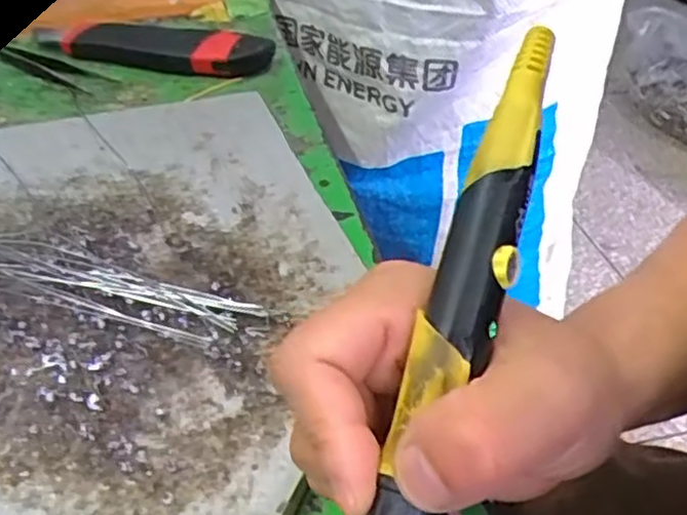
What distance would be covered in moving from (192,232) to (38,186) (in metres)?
0.091

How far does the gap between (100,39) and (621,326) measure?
402mm

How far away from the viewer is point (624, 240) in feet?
4.958

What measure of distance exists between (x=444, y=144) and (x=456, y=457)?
1.721ft

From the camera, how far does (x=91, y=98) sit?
448 millimetres

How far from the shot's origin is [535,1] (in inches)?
21.84

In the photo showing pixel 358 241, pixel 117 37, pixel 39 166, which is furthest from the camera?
pixel 117 37

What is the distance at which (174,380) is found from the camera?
252mm

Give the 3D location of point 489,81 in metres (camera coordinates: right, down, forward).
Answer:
(0.123, -0.149, 0.613)

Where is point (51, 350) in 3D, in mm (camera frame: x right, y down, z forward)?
(-105, 33, 260)

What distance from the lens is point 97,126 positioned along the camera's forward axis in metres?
0.392

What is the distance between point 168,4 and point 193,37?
0.134 metres

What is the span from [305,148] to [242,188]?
0.208ft

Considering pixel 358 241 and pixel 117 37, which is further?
pixel 117 37

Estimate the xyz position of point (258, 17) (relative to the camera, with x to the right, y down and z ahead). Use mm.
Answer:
(-66, -185, 559)

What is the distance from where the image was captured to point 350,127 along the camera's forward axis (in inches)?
24.96

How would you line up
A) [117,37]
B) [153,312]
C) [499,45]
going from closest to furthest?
[153,312] < [117,37] < [499,45]

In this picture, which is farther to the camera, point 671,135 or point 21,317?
point 671,135

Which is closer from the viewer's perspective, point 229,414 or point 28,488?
point 28,488

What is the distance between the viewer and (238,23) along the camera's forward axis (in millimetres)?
550

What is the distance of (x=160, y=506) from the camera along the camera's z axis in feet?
0.702

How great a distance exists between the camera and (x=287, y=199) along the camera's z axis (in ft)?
1.108

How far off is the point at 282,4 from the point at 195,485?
520mm
